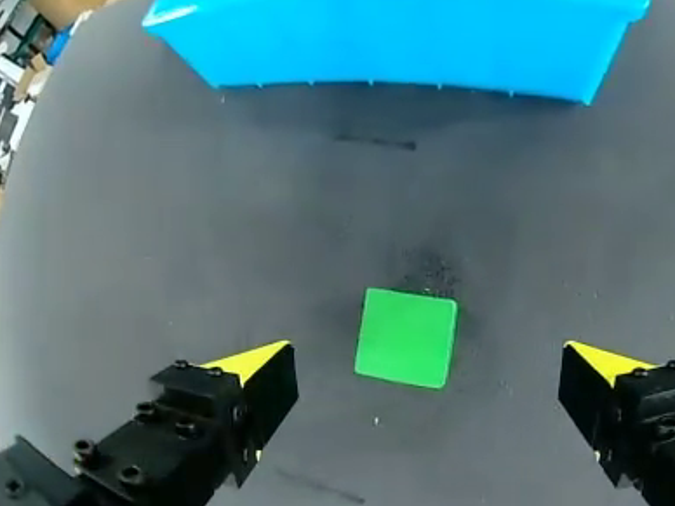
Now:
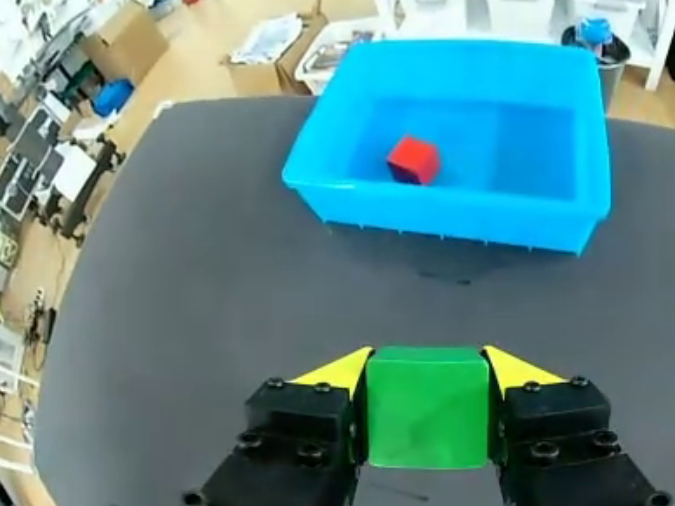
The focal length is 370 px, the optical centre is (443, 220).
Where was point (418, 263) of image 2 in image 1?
[335, 122]
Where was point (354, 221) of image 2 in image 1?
[250, 79]
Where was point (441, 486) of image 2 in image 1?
[383, 481]
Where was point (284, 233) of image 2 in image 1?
[170, 114]
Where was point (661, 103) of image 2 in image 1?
hidden
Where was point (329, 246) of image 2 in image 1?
[219, 117]
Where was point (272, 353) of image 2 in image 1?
[149, 280]
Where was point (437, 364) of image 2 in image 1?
moved
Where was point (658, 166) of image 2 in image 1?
out of view
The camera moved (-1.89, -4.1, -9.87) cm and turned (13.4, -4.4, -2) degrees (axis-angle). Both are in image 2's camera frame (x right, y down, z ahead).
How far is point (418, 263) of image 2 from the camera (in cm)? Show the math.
In image 1: (335, 122)
Lens distortion: too large to triangulate
Depth by eye ≈ 27.8 cm
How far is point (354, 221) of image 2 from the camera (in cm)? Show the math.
In image 1: (250, 79)
Lens distortion: too large to triangulate
Depth by eye ≈ 29.3 cm
